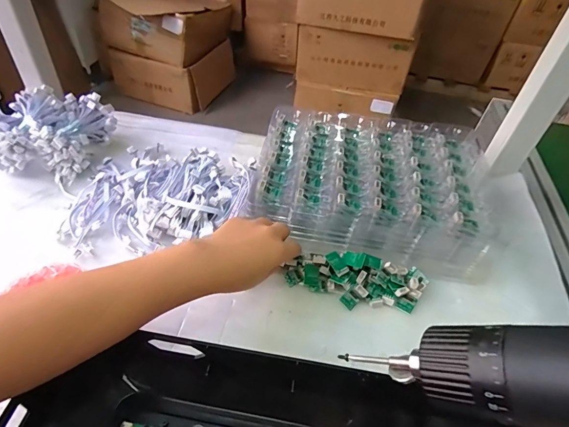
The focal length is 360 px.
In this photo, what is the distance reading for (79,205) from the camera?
44.3cm

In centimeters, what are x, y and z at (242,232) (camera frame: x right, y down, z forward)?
(-3.9, 1.7, 33.3)

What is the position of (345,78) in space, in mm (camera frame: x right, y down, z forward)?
(321, -719, 1962)

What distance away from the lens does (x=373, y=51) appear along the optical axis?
72.65 inches

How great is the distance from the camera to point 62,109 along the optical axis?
51.7 cm

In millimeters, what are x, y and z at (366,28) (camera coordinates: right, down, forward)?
(382, -869, 1739)

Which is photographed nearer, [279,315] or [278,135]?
[279,315]

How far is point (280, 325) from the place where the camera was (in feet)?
1.229

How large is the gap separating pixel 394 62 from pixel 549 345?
6.423 ft

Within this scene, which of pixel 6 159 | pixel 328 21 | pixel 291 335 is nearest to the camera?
pixel 291 335

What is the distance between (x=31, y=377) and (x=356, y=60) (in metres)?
1.965

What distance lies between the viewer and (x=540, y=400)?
0.122 m

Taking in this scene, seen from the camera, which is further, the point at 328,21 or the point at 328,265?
the point at 328,21

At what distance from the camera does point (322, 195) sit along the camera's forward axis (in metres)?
0.428

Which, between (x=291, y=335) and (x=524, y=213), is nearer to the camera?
(x=291, y=335)

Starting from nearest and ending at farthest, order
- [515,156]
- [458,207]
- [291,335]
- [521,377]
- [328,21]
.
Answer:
[521,377], [291,335], [458,207], [515,156], [328,21]

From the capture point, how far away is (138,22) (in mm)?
1987

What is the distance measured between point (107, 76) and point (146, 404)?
8.448 feet

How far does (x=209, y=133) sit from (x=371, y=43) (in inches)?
59.20

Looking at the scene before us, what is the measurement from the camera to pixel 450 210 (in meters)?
0.427

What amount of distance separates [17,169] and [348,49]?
5.649 ft

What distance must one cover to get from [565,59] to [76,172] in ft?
2.095

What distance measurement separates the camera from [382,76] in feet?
6.264
